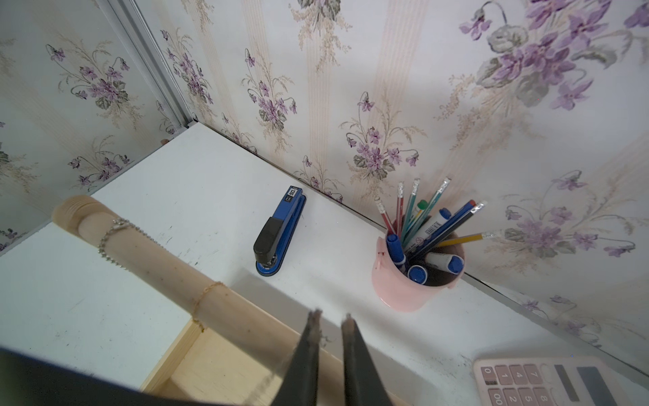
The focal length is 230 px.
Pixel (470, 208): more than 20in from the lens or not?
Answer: No
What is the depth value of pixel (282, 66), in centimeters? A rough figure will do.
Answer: In this image, the depth of pixel (282, 66) is roughly 34cm.
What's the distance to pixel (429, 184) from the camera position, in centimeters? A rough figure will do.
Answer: The camera is separated from pixel (429, 184) by 33cm.
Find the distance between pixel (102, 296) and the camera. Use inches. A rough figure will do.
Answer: Pixel (102, 296) lies at roughly 14in from the camera.
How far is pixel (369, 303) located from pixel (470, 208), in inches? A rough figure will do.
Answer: As the crow flies, pixel (369, 303) to pixel (470, 208) is 7in.
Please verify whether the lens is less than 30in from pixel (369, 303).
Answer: Yes
